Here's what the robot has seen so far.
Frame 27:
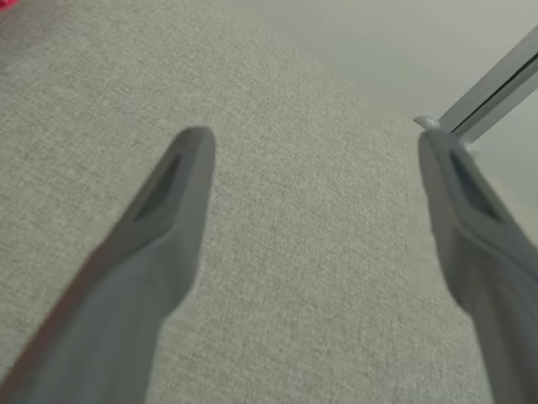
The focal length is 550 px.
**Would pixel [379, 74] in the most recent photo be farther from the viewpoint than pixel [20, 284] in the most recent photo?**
Yes

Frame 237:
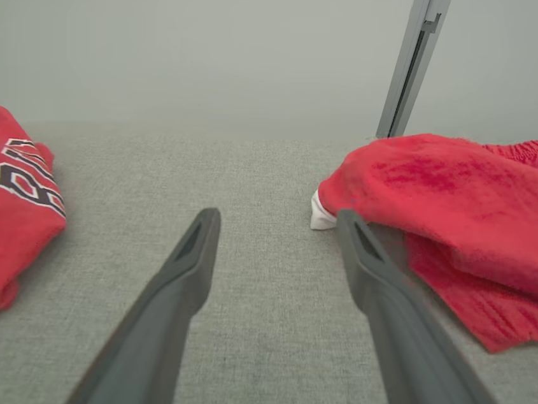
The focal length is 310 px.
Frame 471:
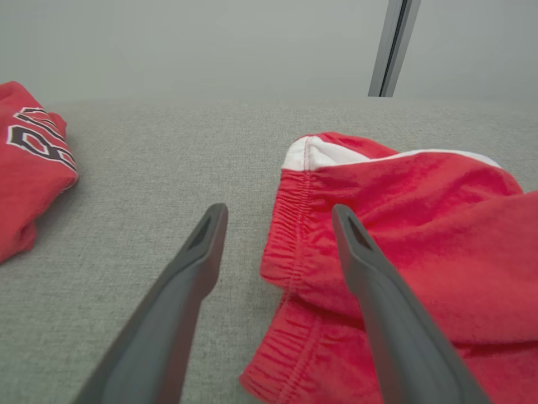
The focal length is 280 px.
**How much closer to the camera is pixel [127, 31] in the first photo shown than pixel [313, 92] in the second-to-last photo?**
36.1cm

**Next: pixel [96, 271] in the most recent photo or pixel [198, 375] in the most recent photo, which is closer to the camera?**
Pixel [198, 375] in the most recent photo

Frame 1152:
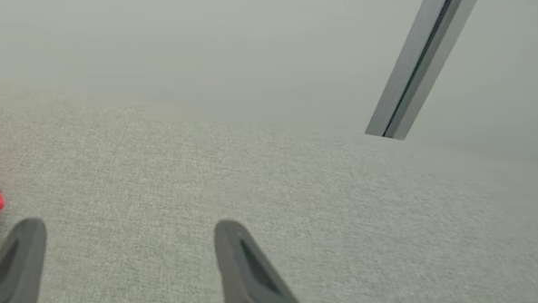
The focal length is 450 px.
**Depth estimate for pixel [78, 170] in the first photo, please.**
22.4cm

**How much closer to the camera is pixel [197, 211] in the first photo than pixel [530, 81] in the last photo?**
67.0cm

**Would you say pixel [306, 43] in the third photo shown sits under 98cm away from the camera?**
Yes

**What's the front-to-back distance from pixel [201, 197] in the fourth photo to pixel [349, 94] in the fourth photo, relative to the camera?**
47.6cm

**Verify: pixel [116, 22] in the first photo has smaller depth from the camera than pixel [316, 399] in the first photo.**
No

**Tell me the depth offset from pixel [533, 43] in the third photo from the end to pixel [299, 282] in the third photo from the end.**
-36.4cm

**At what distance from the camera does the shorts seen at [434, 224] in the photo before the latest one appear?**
12.4cm

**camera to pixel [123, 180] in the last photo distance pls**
27.1cm

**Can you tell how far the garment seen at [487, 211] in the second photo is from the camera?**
17.3cm

